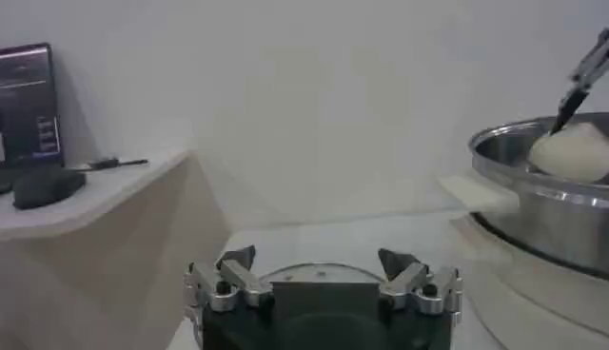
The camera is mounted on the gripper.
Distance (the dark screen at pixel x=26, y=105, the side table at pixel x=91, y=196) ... 0.374 meters
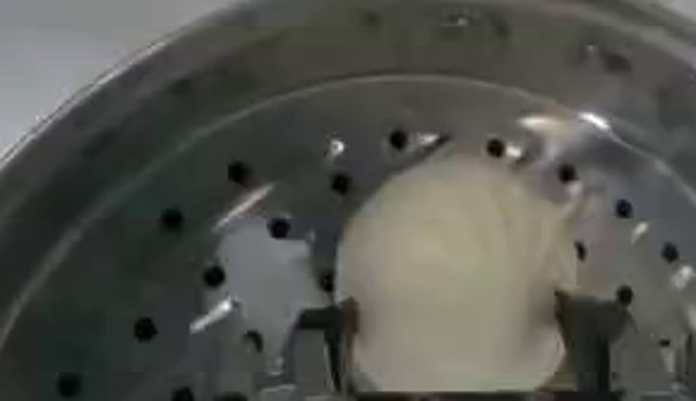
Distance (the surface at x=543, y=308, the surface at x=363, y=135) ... 0.088 meters
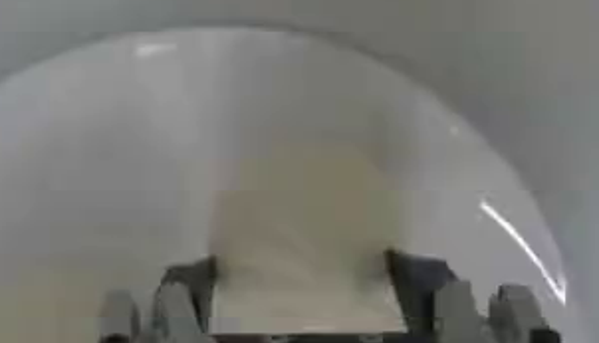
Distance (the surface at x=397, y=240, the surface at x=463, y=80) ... 0.080 meters
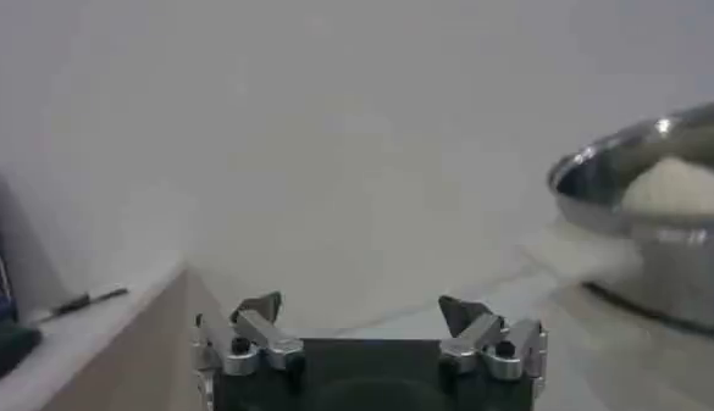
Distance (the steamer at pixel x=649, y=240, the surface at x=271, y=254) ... 0.518 meters
